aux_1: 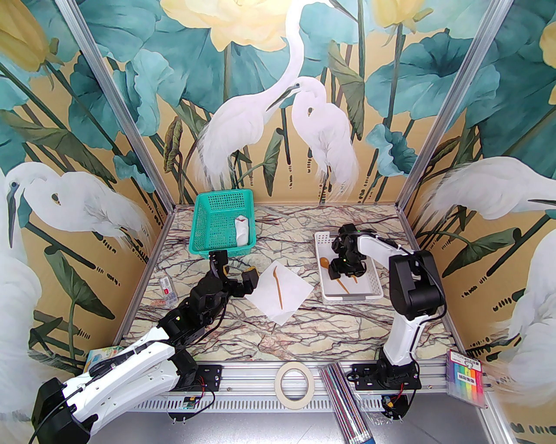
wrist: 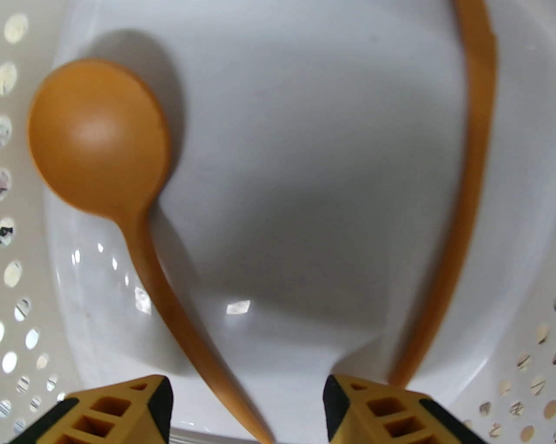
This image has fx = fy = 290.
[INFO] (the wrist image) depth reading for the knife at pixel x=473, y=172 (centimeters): 6
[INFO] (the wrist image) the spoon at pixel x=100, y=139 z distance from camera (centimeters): 6
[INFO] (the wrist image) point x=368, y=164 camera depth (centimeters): 7
